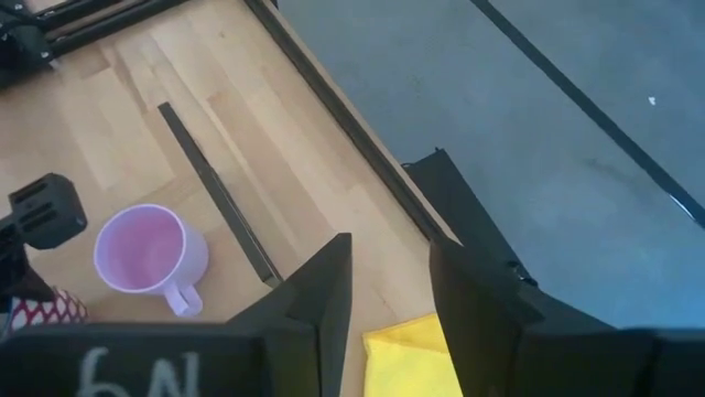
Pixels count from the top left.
Camera distance of the spot at pixel (199,22) (centimetres)? Answer in a sentence.
Answer: Measured from the camera, the spot at pixel (199,22) is 60.0 cm away.
The spot at pixel (675,217) vs the spot at pixel (108,189): is the first one nearer the camera?
Answer: no
Range to the spot at pixel (147,138) (centimetres)? Answer in a sentence.
Answer: Along the camera's viewing axis, the spot at pixel (147,138) is 52.6 cm out.
